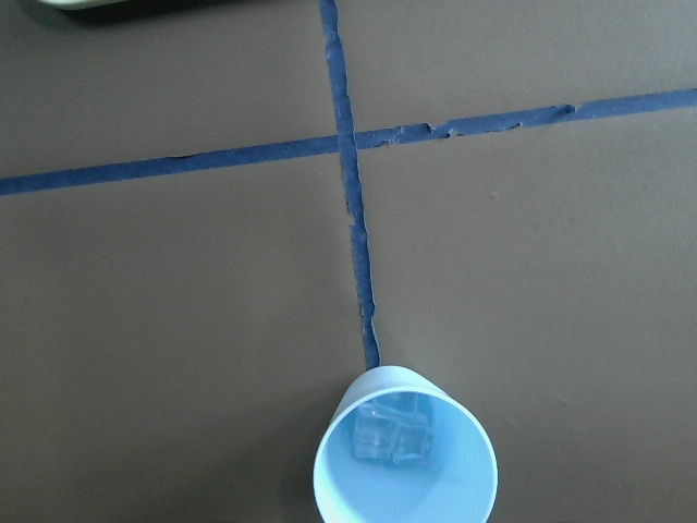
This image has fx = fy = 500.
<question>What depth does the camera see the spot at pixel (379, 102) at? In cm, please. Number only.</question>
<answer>28.7</answer>
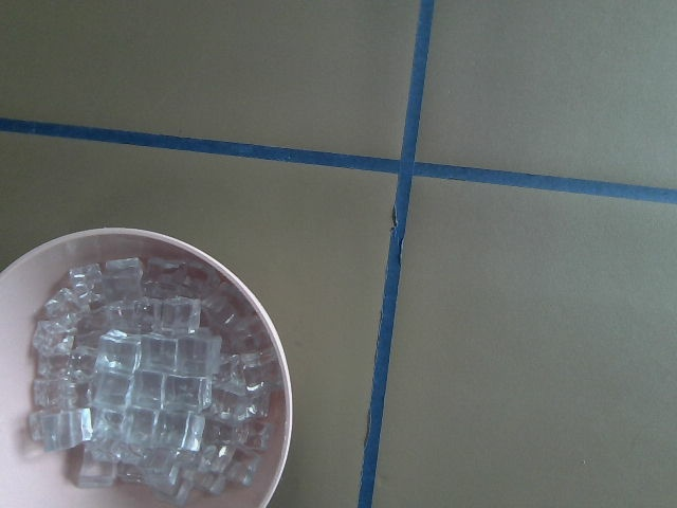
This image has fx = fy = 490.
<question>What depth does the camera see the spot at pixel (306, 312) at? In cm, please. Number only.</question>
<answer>36.6</answer>
